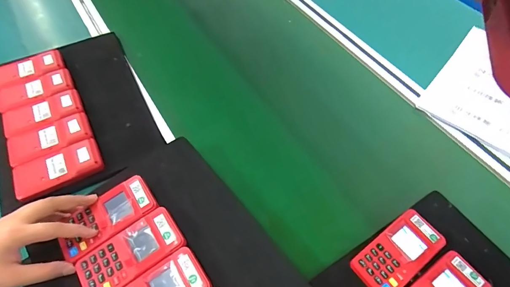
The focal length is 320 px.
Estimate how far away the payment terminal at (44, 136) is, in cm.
53.7
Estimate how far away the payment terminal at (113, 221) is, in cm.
41.5
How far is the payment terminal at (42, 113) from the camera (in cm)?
56.1
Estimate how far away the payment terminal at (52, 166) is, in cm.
50.1
